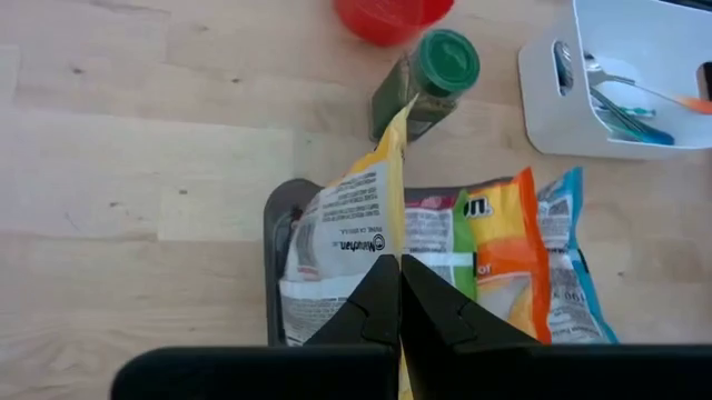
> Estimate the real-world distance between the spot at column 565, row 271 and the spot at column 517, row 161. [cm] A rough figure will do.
About 18 cm apart.
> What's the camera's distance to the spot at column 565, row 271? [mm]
Maybe 208 mm.
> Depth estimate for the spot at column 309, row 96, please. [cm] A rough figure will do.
Roughly 31 cm from the viewpoint.
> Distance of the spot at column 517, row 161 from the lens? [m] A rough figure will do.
The camera is 0.36 m from the spot at column 517, row 161.
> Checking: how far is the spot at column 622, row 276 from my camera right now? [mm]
Approximately 377 mm.
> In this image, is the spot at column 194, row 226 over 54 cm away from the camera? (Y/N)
N
